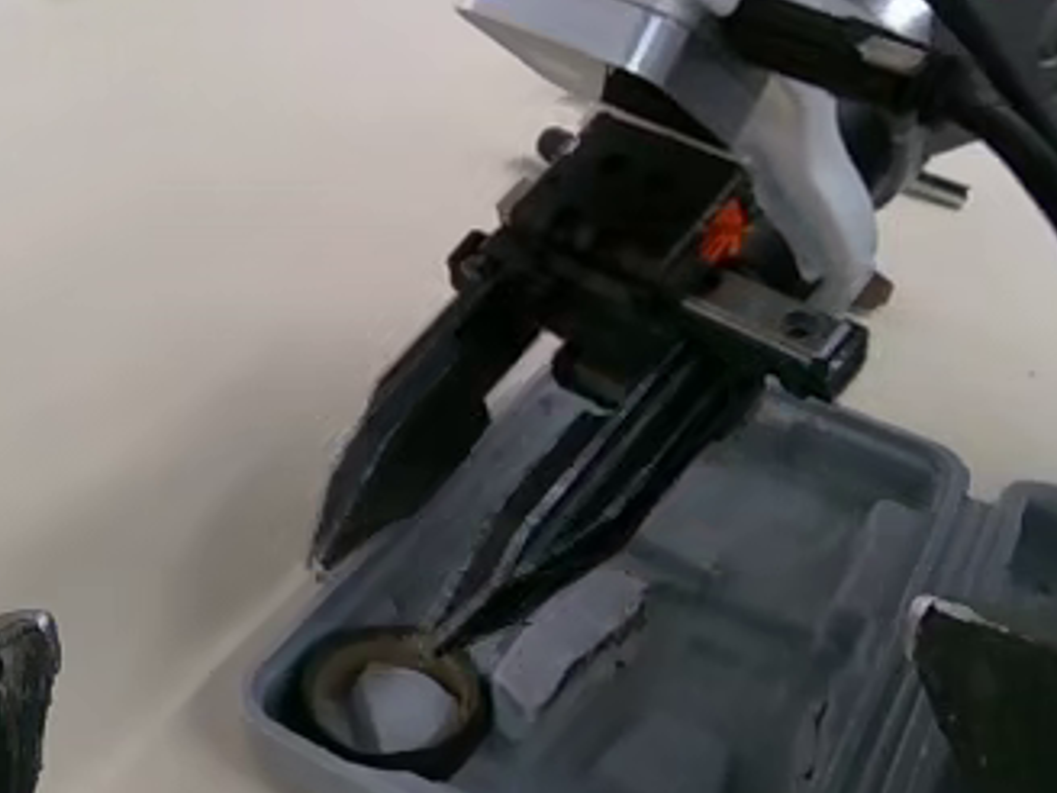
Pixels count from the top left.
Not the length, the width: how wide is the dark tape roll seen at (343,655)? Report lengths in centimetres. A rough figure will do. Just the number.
4
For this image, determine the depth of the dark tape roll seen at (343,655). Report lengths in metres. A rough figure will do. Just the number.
0.29
